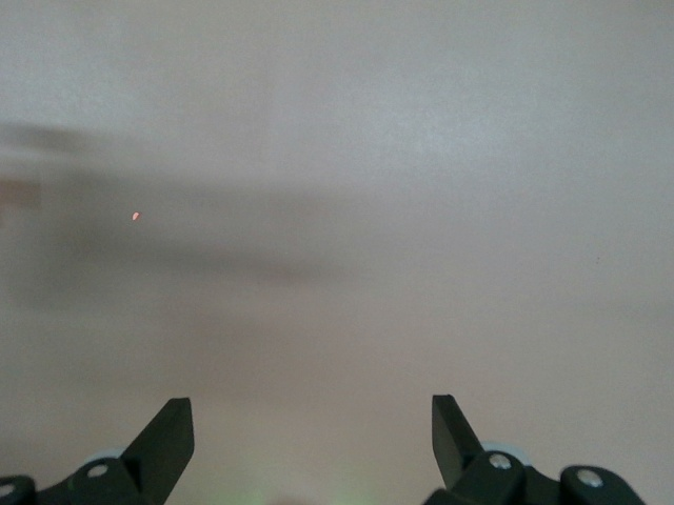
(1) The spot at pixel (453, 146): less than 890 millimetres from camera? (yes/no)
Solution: yes
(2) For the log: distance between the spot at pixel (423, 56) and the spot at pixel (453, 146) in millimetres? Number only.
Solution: 119
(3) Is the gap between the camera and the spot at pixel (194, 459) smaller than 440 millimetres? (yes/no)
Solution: no
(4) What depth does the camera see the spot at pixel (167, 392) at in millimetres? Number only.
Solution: 640
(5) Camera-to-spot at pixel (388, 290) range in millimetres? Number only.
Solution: 583
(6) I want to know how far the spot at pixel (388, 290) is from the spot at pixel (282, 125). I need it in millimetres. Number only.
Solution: 269
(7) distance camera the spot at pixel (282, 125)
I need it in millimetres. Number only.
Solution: 538
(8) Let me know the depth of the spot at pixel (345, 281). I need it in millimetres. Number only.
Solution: 583
